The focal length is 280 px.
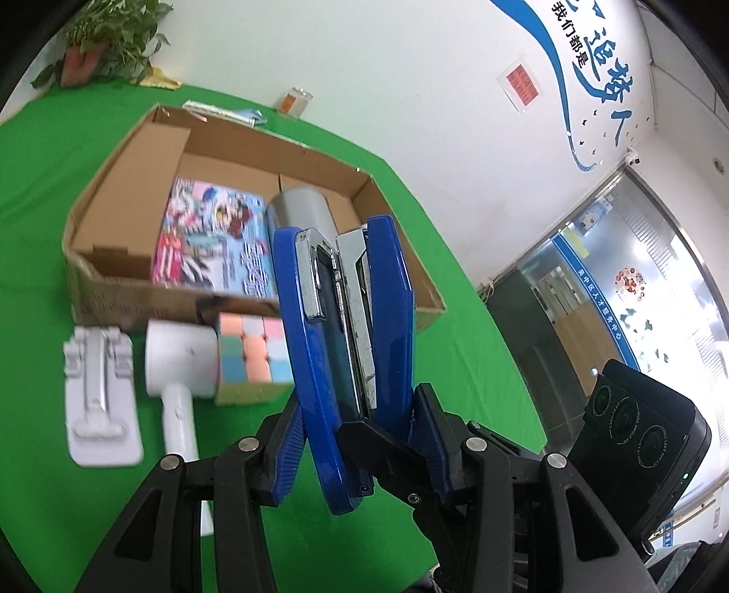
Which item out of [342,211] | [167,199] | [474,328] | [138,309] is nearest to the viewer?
[138,309]

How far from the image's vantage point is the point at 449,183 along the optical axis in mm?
1370

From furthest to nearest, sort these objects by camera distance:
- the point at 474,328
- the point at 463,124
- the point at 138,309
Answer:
the point at 463,124, the point at 474,328, the point at 138,309

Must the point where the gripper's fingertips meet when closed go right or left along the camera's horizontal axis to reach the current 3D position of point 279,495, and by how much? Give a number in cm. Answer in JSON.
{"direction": "left", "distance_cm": 2.3}

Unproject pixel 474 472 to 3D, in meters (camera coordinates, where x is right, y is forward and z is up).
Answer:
(0.030, 0.065, -0.043)

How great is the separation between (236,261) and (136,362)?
0.142m

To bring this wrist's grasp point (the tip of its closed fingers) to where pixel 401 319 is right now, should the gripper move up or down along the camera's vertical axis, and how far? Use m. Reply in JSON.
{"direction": "up", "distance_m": 0.033}

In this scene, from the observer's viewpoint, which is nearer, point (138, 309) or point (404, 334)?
point (404, 334)

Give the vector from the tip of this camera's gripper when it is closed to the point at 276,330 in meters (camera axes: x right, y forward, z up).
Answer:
(-0.075, 0.100, 0.023)

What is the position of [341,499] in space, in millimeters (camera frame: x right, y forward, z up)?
(-10, 99, -77)

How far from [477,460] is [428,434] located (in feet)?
0.074

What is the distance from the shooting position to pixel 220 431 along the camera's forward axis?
20.2 centimetres

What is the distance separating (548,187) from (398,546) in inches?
90.46

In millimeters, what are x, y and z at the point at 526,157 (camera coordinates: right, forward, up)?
(996, 1318, 981)

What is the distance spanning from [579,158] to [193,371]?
2.482m

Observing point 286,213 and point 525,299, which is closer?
point 286,213

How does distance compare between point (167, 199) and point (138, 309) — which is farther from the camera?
point (167, 199)

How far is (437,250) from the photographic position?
76.4cm

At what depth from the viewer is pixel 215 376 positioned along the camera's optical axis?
191 mm

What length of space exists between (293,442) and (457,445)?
0.054 meters

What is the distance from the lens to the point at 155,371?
15.8 centimetres

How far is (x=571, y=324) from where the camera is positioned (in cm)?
208.1

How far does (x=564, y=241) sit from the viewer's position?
2133 millimetres

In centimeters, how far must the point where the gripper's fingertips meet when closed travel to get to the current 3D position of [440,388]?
32.2

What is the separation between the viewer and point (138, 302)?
0.549ft

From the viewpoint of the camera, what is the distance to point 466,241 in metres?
1.931

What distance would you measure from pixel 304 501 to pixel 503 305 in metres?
2.877
